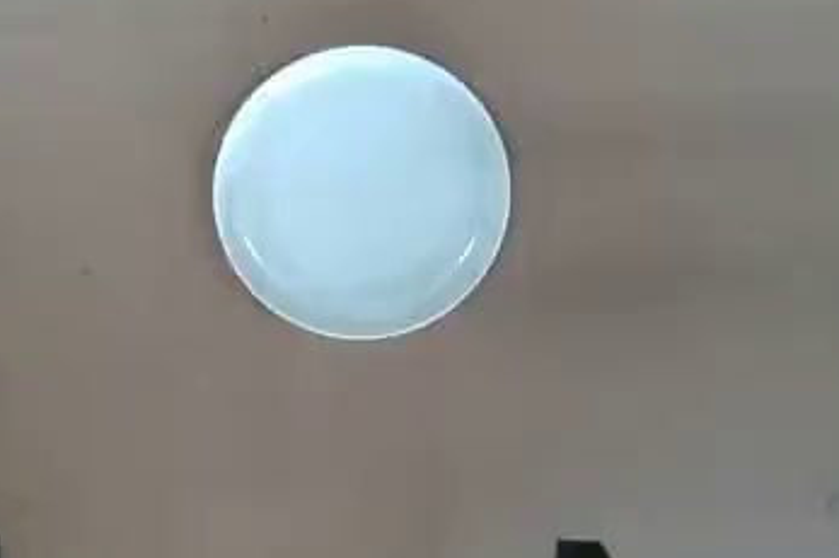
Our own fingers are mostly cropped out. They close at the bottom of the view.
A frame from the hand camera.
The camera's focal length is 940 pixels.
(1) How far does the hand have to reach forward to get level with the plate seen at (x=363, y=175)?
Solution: Something like 17.5 inches.
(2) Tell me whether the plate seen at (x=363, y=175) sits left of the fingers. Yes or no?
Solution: no
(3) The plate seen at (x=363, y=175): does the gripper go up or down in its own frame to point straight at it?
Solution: It's up.
